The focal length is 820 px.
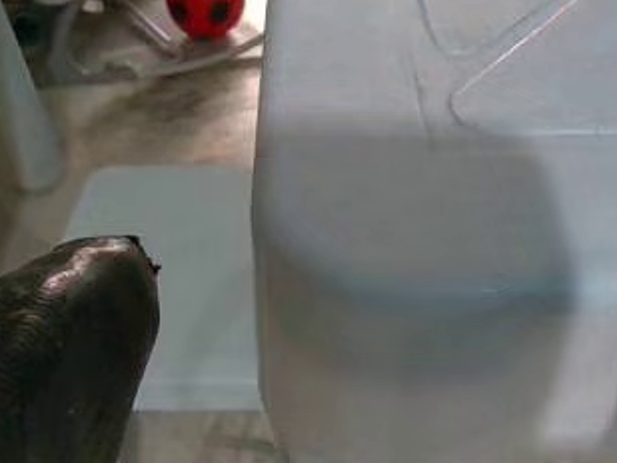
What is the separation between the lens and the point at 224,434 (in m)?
0.89

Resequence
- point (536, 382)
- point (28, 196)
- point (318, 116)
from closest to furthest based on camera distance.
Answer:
point (536, 382) → point (318, 116) → point (28, 196)

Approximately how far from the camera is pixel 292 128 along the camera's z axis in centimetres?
13.4

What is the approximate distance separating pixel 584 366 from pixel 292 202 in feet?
0.16

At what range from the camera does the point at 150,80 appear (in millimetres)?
1268

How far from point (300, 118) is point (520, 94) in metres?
0.04

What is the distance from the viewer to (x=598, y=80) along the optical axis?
0.14 meters

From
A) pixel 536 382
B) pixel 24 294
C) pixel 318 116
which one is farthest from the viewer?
pixel 318 116

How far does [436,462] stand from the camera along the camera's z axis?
127 mm

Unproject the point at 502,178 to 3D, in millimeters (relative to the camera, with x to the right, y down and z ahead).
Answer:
(30, -8, 121)

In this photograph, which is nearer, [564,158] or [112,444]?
[112,444]

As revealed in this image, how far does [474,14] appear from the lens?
0.540ft

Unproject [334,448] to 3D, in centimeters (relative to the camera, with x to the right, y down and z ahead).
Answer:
(0.4, 3.5, 12.9)

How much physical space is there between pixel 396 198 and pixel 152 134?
1.09 metres

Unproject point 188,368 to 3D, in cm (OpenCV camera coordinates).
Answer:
(-9.5, 11.0, 65.0)

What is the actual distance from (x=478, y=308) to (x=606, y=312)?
0.057 feet

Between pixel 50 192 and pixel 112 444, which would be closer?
pixel 112 444

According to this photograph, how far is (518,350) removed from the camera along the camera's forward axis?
10.9cm

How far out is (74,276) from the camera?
8.6 centimetres

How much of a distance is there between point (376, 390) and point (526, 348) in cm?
2.3

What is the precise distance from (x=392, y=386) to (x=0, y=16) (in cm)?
98.6

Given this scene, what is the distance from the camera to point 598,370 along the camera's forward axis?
4.38 inches
